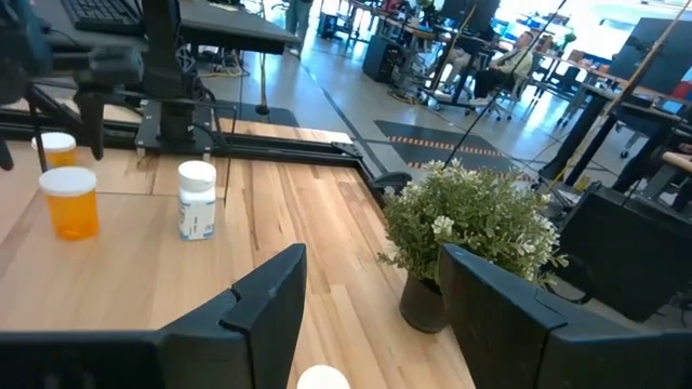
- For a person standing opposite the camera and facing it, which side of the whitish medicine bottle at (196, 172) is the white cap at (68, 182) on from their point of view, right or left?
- Right
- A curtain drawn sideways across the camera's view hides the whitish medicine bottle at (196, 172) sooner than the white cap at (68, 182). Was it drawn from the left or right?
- Right
